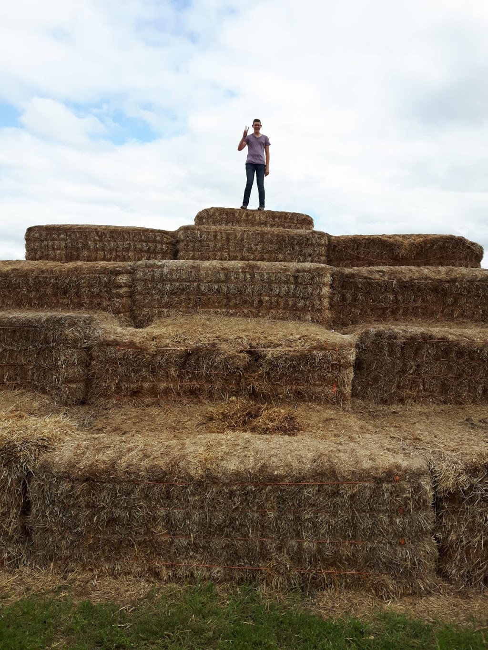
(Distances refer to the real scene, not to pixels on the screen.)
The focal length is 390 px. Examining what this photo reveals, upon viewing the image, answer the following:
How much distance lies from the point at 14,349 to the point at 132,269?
2452mm

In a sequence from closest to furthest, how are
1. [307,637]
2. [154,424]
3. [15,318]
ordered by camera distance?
[307,637]
[154,424]
[15,318]

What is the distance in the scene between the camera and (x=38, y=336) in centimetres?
601

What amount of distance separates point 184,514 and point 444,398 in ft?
14.4

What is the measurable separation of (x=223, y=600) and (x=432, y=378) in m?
4.35

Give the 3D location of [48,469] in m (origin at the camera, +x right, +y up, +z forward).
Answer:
(-1.91, -1.41, 3.84)

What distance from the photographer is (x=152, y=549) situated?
12.1 feet

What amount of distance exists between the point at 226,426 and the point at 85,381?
235 cm

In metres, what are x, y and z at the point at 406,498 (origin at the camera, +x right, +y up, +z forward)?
(1.50, -1.60, 3.62)

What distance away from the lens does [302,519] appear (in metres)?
3.63

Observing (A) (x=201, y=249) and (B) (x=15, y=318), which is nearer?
(B) (x=15, y=318)

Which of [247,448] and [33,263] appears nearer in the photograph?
[247,448]

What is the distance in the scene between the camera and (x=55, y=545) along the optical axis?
12.3 ft

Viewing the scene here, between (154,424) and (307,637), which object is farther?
(154,424)

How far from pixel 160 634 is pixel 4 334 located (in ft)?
16.1

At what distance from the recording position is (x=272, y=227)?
1049 centimetres

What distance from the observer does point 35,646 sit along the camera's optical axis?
292cm

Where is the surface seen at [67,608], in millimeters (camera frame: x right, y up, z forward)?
(-1479, -2380, 3299)

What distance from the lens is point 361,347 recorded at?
6.00m

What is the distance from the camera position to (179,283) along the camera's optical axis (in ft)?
23.5

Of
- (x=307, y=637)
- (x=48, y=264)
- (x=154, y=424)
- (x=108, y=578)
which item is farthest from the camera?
(x=48, y=264)

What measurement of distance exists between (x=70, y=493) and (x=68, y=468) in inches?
9.0

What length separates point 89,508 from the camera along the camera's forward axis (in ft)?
12.2
